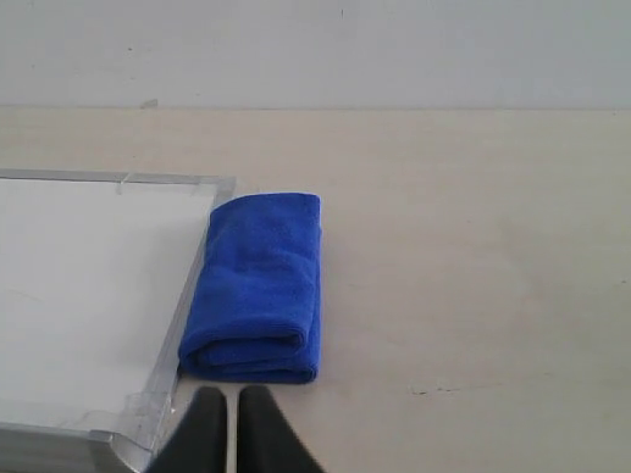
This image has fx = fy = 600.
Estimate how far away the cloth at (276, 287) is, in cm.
39.0
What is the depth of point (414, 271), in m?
0.43
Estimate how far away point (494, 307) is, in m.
0.39
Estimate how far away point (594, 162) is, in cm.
53.5
